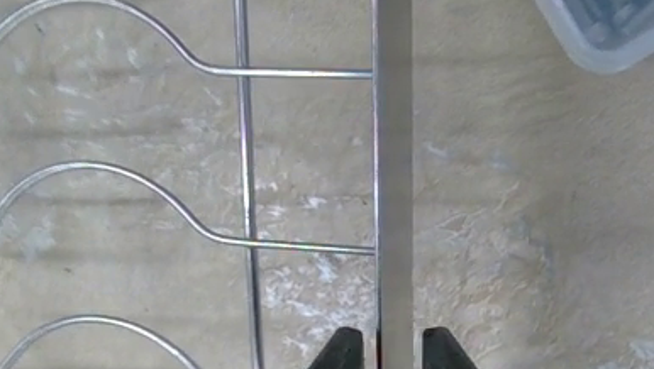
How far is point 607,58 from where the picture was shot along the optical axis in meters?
0.156

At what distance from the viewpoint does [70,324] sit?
0.812ft

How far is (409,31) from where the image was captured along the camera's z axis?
205 mm

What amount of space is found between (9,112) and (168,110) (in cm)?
5.6

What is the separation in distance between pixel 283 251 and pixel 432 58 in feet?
0.233

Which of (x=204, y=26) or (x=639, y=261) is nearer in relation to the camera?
(x=639, y=261)

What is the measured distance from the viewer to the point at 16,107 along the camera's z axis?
0.247m

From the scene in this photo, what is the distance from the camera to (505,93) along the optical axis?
199 mm

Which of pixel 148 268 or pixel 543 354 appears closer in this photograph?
pixel 543 354

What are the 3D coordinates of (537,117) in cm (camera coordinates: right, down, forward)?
(5.7, -1.8, 19.6)

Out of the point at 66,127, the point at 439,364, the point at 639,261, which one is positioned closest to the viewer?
the point at 439,364

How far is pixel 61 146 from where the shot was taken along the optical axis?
24.3cm

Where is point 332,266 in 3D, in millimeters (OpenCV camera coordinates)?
(2, 25, 218)

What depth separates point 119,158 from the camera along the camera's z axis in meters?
0.237

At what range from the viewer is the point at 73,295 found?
0.809 ft

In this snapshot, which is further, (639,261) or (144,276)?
(144,276)

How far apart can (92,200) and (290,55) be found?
0.080 m

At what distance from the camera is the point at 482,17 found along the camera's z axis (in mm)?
199

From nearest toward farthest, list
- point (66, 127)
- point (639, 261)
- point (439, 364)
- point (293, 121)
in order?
point (439, 364) < point (639, 261) < point (293, 121) < point (66, 127)

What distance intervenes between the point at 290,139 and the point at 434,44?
0.049 meters

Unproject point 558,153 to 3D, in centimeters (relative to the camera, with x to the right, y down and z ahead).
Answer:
(6.2, -0.8, 19.6)

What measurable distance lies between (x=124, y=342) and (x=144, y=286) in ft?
0.069

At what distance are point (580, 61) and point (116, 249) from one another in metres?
0.154
